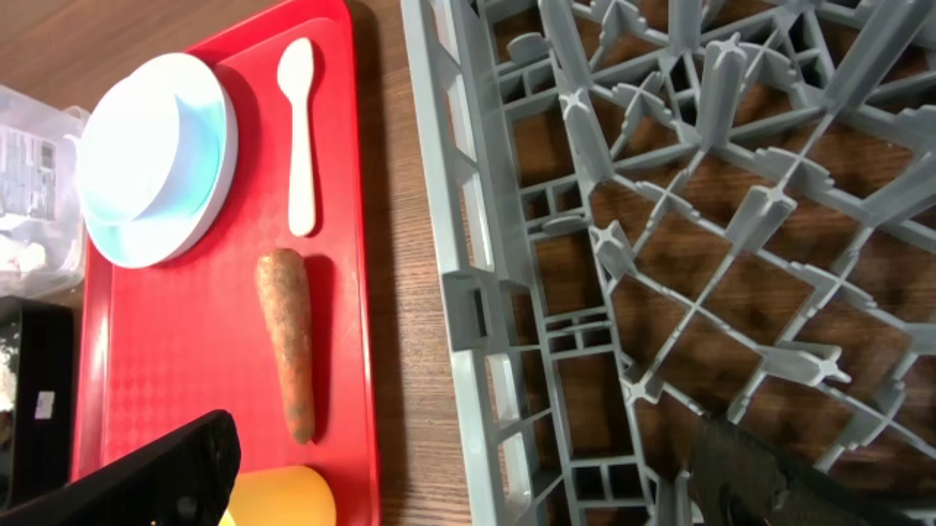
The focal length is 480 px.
Is the plate @ x=138, y=243 to the gripper's left or to its right?
left
Should the end effector go left or right so it's aligned with the tapered orange carrot @ x=281, y=265?
left
Could you estimate how far the red tray @ x=177, y=355 is from the fingertips of the gripper (centimetres)? Number only.
36.5
How far in front of the tool tip does the plate @ x=138, y=243 sit along the tool axis, ignoring sideways offset (centimetres)? Number only.
28.4
